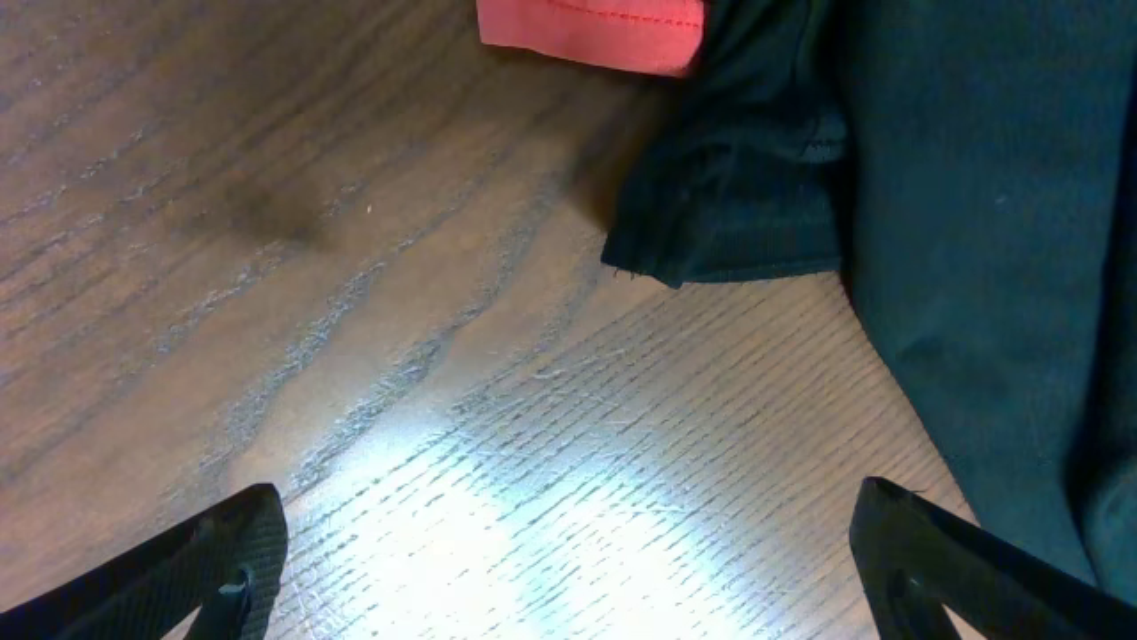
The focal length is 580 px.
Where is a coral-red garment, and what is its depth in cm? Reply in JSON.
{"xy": [622, 34], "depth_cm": 14.0}
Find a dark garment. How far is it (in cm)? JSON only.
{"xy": [985, 86], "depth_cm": 14.4}
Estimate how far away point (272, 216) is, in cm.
14.7
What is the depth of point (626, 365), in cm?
17.3
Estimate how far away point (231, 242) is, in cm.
14.6
